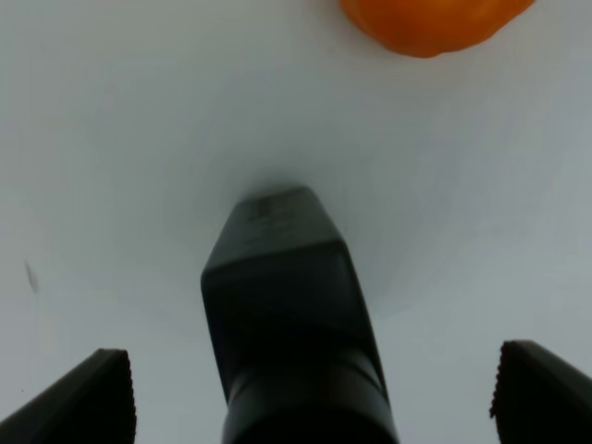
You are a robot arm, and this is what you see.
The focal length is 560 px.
**How far across, left or right, is the black pump bottle located at (291, 314) from the jaws in cm? Just the number. Positive means right.**
-0.5

**What's the camera's distance to the black pump bottle located at (291, 314) in cm? Just the number.**
11.6

**Point the gripper at the black pump bottle located at (291, 314): going by the camera picture, up or down?**
up

